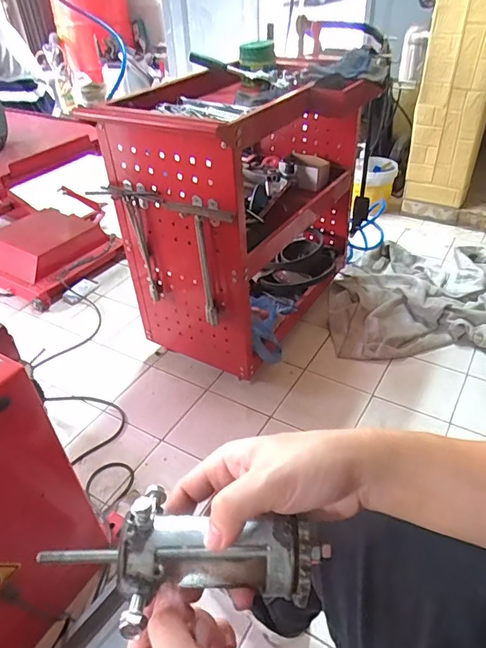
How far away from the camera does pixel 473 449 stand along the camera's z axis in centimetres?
29.6

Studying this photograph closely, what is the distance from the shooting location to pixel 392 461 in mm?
277

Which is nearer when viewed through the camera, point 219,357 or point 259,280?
point 219,357

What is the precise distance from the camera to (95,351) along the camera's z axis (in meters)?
1.528

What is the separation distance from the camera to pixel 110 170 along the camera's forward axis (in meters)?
1.126

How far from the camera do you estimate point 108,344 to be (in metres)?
1.546

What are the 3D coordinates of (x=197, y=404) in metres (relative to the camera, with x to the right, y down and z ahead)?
(-0.127, 0.222, 1.299)

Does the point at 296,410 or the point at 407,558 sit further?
the point at 296,410

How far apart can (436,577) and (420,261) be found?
1580 mm

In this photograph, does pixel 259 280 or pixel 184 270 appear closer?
pixel 184 270

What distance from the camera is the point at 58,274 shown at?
176.6 centimetres

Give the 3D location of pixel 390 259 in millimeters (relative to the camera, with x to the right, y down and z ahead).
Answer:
(580, -254, 1839)

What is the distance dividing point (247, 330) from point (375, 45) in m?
1.544

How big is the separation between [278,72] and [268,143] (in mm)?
326

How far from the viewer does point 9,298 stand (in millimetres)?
1788

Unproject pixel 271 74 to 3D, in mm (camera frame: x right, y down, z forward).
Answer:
(81, -703, 1323)

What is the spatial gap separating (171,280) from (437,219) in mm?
1493

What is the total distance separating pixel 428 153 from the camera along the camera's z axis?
208.8cm

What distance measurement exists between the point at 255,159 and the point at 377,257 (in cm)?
61.6

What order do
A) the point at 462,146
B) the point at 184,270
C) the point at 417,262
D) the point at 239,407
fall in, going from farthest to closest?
the point at 462,146
the point at 417,262
the point at 239,407
the point at 184,270

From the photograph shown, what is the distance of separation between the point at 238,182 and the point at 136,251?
38.8 centimetres

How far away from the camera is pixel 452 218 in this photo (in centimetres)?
214.6

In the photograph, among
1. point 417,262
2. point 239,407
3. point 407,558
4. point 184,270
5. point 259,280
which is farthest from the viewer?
point 417,262
